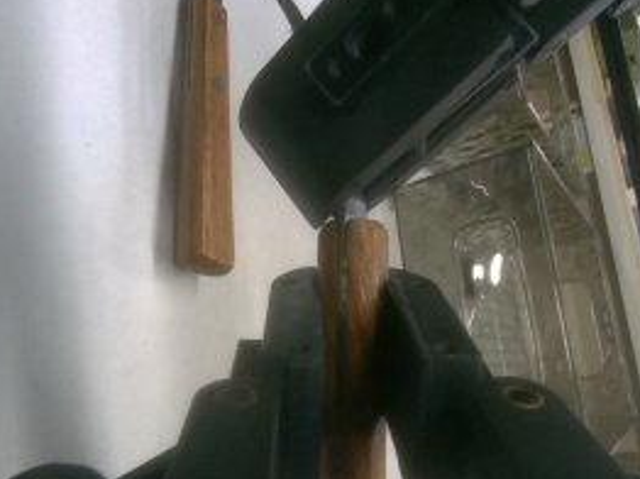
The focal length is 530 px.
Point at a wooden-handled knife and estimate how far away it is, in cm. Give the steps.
Pixel: (203, 184)
Endpoints: (184, 129), (228, 129)
Size in pixels = 228 - 184 = 44 px
True size ~ 1.4 cm
Distance = focal length * true size / size in pixels = 530 * 1.4 / 44 = 16.9 cm
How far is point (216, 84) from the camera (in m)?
0.168
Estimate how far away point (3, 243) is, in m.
0.113
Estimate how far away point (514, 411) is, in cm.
6.3
